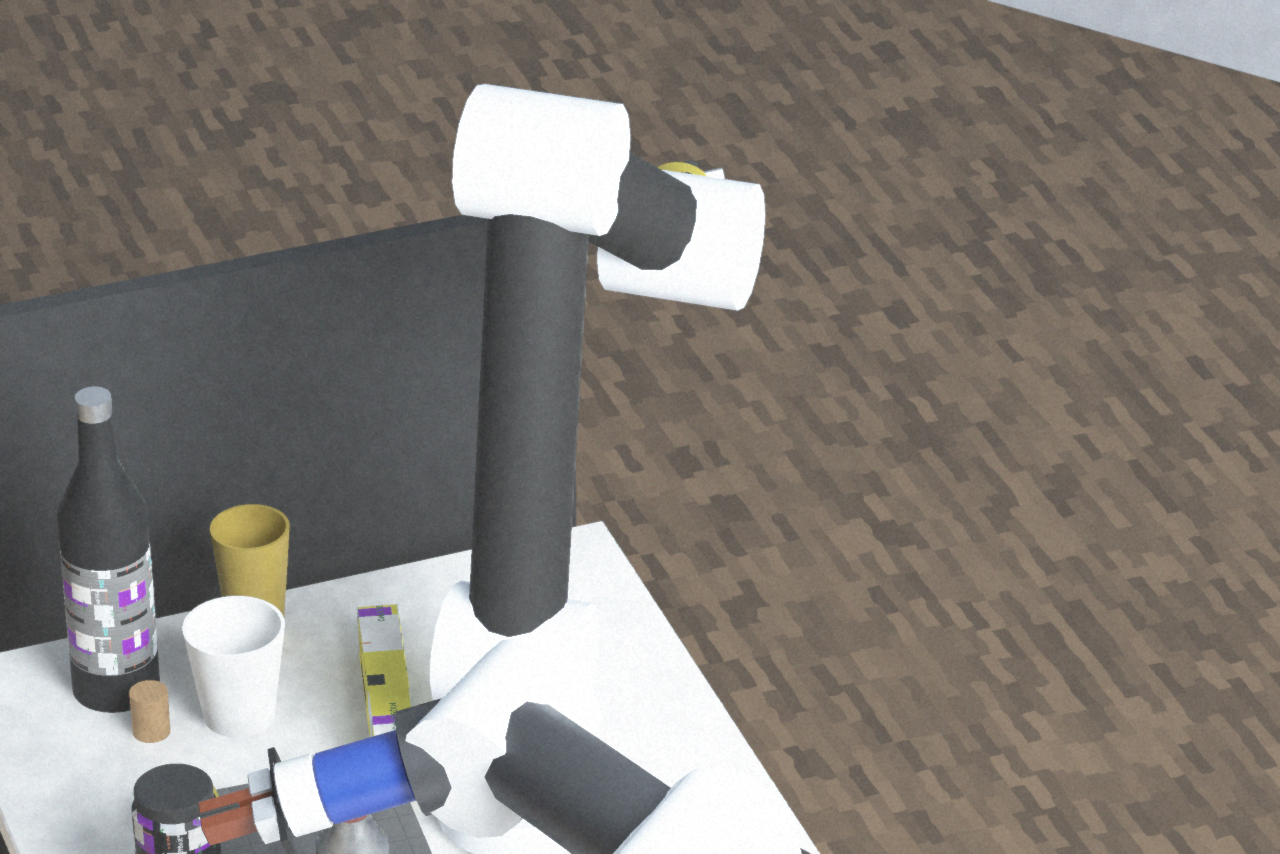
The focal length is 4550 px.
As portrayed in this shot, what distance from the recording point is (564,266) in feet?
11.62

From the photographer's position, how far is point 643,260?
3641 millimetres

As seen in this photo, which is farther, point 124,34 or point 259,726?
point 124,34

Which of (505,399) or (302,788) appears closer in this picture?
(302,788)

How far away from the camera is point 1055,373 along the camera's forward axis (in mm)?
5630

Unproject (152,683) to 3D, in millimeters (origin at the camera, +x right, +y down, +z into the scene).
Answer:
(-416, 219, 3875)

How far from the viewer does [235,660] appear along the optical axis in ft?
12.54

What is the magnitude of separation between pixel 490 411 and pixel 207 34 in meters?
2.85

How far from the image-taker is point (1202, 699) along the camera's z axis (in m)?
5.08

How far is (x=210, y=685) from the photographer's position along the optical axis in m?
3.85

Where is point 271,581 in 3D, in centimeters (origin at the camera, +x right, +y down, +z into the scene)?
(-32.0, 13.4, 394.5)

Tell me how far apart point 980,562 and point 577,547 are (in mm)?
1265

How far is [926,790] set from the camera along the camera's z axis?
16.209 feet

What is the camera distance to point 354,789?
3319 mm

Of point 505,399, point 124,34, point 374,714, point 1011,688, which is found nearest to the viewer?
point 505,399

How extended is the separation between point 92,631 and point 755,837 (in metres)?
0.94

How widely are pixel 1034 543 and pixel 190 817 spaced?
1930 millimetres

